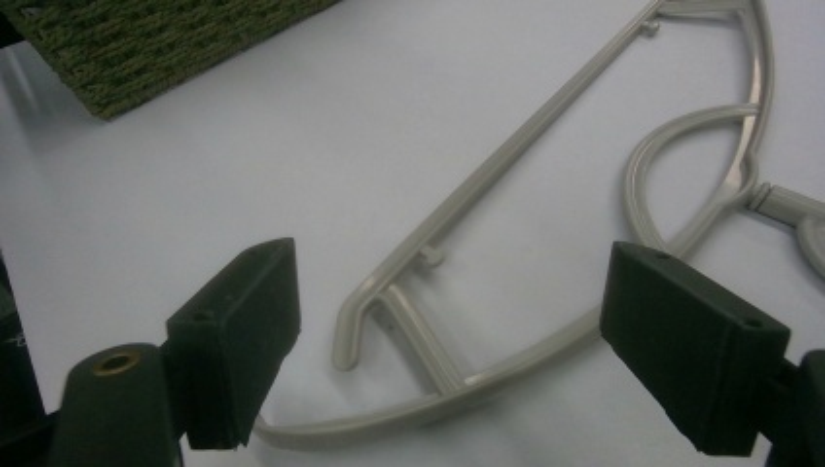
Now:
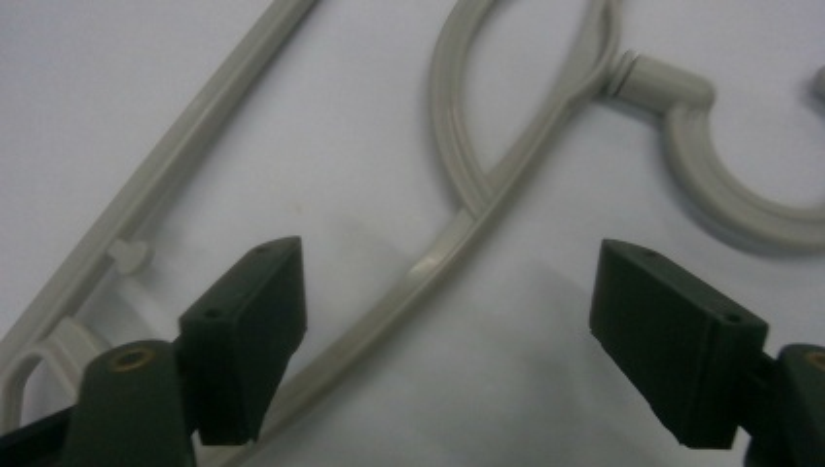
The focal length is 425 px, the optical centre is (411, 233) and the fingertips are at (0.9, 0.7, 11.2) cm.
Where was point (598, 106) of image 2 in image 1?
[742, 215]
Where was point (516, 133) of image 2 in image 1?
[683, 223]
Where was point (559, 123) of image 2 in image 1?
[717, 219]
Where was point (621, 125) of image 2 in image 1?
[762, 230]
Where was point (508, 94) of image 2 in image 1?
[676, 200]
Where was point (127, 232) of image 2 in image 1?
[433, 242]
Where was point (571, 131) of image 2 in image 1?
[723, 228]
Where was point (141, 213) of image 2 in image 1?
[437, 233]
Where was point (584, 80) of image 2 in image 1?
[733, 197]
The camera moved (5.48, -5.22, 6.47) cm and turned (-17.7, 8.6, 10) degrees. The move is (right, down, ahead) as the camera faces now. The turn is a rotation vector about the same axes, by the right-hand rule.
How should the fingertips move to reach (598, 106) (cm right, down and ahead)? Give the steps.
In image 1: (742, 215)
Lens distortion: small
With the camera's turn undone = (742, 215) rotated by (17.7, -8.6, -10) degrees = (652, 34)
Disparity in y = 34 - 106 = -72 px
Pixels from centre = 34 - 233 = -199 px
Depth = (focal length * move down - pixels from centre * move ahead) / disparity = (425 * (-5.22) - (-199) * 6.47) / (-72) = (-2218.5 - (-1287.53)) / (-72) = -930.97 / (-72) = 12.9 cm
Right of the camera = (x - centre x) * depth / focal length = (598 - 411) * 12.9 / 425 = 5.7 cm
Down from the camera = (y - centre y) * depth / focal length = (106 - 233) * 12.9 / 425 = -3.9 cm
Offset = (right, down, depth) - fingertips = (5.7, -3.9, 12.9) - (0.9, 0.7, 11.2) = (4.8, -4.6, 1.7) cm
Is that point where the fingertips would close? no
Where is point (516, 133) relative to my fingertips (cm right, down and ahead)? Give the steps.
In image 1: (683, 223)
Lens distortion: small
With the camera's turn undone = (683, 223) rotated by (17.7, -8.6, -10) degrees = (599, 51)
Disparity in x = 599 - 516 = 83 px
Pixels from centre = 599 - 411 = 188 px
Depth = (focal length * move right - pixels from centre * move ahead) / disparity = (425 * 5.48 - 188 * 6.47) / 83 = (2329 - 1216.36) / 83 = 1112.64 / 83 = 13.4 cm
Right of the camera = (x - centre x) * depth / focal length = (516 - 411) * 13.4 / 425 = 3.3 cm
Down from the camera = (y - centre y) * depth / focal length = (133 - 233) * 13.4 / 425 = -3.2 cm
Offset = (right, down, depth) - fingertips = (3.3, -3.2, 13.4) - (0.9, 0.7, 11.2) = (2.4, -3.9, 2.2) cm
Is that point where the fingertips would close? no
